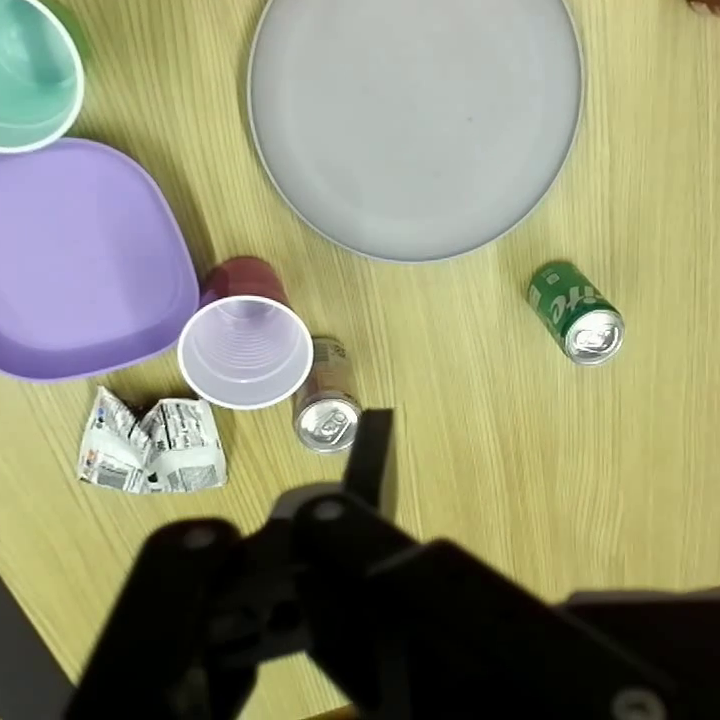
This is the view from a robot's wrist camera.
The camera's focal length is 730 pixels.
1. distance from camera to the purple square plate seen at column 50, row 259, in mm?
567 millimeters
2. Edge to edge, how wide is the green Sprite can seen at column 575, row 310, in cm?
5 centimeters
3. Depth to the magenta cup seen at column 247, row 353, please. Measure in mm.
590 millimeters
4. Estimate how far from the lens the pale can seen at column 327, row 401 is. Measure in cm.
57 centimeters
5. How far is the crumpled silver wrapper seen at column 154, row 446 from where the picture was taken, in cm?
64 centimeters
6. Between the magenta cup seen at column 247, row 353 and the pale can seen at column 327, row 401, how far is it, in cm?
8 centimeters
